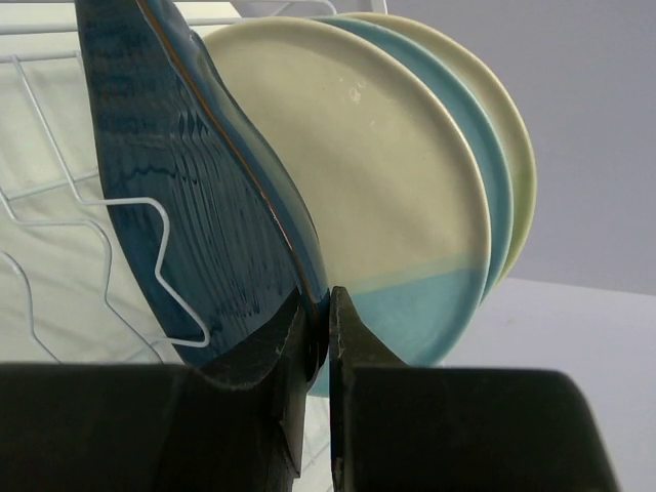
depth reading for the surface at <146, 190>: 0.16 m
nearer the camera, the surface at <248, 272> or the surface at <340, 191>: The surface at <248, 272>
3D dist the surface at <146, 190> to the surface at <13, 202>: 0.11 m
